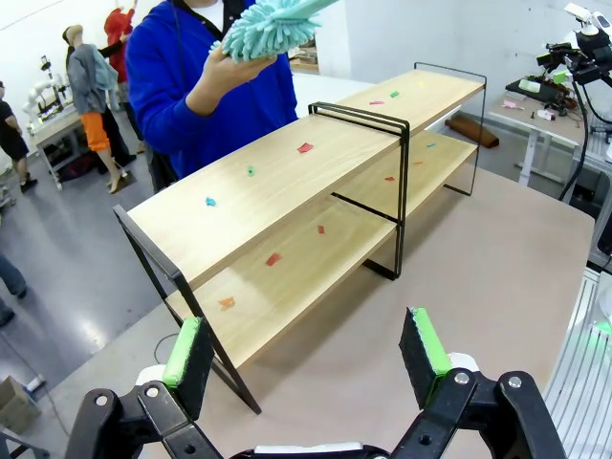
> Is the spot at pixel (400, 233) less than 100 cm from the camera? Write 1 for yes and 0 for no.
1
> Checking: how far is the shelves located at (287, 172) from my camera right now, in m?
0.471
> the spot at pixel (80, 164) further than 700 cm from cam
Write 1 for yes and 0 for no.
0
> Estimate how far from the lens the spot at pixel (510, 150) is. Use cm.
275.2
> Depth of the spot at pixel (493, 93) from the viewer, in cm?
297.6
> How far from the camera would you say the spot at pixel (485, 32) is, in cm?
266.0
